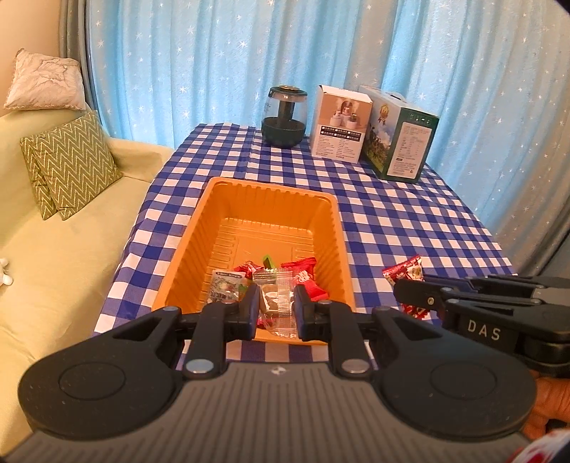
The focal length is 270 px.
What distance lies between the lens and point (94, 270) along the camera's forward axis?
71.4 centimetres

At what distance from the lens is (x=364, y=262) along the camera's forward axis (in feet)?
1.39

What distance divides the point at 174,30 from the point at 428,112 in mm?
965

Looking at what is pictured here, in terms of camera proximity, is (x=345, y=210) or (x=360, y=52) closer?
(x=345, y=210)

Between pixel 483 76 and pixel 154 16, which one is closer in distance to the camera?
pixel 483 76

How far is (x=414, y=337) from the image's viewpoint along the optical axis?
75 millimetres

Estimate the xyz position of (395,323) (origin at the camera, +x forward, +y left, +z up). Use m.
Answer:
(0.084, -0.042, -0.035)

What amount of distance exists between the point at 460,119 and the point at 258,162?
80.4 centimetres

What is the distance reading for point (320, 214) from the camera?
446 millimetres

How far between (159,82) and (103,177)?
19.60 inches

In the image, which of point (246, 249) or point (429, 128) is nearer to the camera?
point (246, 249)

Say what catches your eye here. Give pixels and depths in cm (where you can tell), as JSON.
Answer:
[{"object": "green box", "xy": [399, 134], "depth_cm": 57.4}, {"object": "orange tray", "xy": [271, 192], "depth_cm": 44.1}, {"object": "dark jar", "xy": [284, 121], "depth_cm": 69.9}, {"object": "clear packet", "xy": [277, 303]}, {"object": "white box", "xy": [340, 123], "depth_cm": 64.7}, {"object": "checked tablecloth", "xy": [410, 228], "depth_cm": 51.2}]

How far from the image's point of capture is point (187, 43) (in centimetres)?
82.4

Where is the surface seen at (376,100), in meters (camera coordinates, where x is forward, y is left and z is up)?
(0.642, -0.272, 0.346)

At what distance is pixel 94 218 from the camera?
88.0cm

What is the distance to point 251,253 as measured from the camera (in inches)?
16.12

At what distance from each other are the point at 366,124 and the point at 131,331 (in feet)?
2.30

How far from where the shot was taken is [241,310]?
10.3 centimetres
